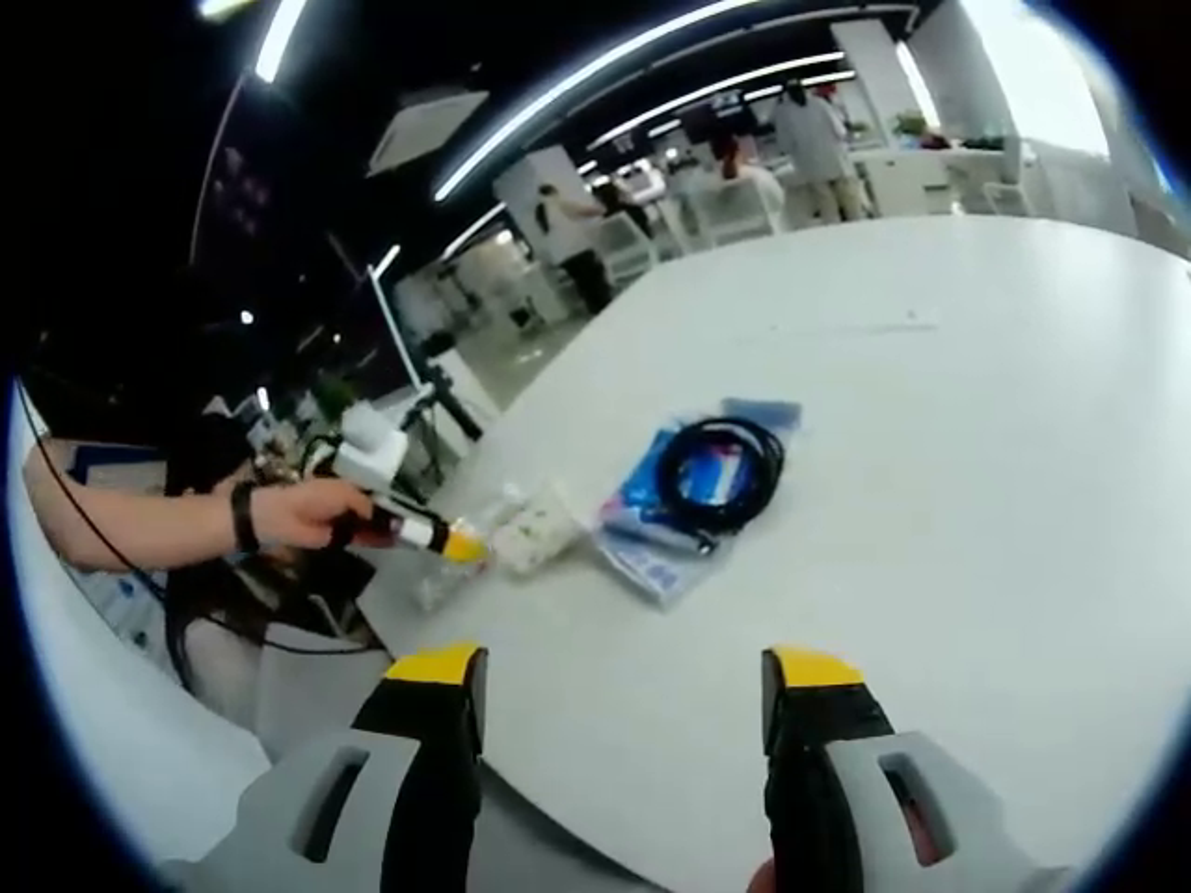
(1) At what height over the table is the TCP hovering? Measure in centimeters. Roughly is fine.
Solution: 13 cm.
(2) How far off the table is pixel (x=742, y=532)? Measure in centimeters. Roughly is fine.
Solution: 0 cm.
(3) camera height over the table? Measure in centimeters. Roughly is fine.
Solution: 25 cm.
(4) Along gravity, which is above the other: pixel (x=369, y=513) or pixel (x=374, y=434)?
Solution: Pixel (x=374, y=434).
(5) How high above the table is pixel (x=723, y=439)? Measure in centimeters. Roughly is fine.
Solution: 3 cm.
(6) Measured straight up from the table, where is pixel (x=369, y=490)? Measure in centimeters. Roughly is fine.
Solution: 16 cm.
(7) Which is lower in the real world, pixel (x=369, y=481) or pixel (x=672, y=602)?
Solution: Pixel (x=672, y=602).
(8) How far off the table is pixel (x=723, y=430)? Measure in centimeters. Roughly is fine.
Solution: 3 cm.
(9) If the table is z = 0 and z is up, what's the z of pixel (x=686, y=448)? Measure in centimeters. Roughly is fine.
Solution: 4 cm.
